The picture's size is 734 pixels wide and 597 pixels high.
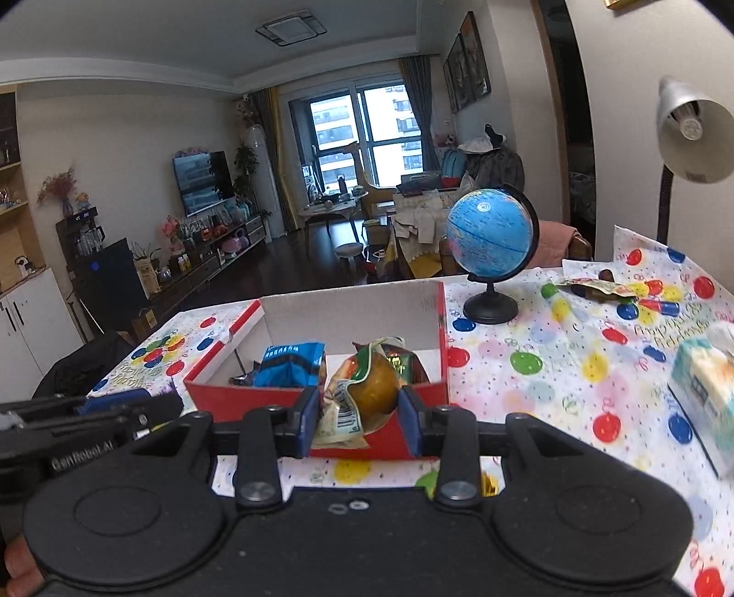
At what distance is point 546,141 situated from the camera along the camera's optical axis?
1737mm

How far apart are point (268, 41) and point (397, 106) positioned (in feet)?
7.05

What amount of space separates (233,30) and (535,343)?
145.70 inches

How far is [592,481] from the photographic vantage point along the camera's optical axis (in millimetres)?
50

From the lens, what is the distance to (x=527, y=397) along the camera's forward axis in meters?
0.37

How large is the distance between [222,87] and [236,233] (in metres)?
2.03

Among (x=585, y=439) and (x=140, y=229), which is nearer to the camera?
(x=585, y=439)

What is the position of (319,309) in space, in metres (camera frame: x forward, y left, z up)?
(0.507, 0.060, 0.005)

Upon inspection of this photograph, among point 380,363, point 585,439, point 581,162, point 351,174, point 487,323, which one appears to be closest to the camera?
point 380,363

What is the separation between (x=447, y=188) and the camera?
280.4 centimetres

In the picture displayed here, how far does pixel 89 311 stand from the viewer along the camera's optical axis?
199.3 centimetres

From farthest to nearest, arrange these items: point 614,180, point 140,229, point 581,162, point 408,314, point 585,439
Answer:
point 581,162
point 140,229
point 614,180
point 408,314
point 585,439

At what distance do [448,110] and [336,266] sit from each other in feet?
9.35

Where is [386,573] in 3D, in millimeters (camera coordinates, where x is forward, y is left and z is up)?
(38, -4, -37)

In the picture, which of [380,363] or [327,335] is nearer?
[380,363]

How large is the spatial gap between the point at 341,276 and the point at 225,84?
3242mm

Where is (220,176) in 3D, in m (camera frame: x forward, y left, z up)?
(3.969, 1.830, 1.778)

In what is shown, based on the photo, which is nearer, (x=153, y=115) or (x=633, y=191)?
(x=633, y=191)

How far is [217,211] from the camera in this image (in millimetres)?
3917

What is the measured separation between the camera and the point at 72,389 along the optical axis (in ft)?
1.98

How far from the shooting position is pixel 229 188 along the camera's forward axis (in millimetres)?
4145

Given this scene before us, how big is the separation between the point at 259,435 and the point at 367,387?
5.8 cm

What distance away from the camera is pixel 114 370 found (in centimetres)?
61.8
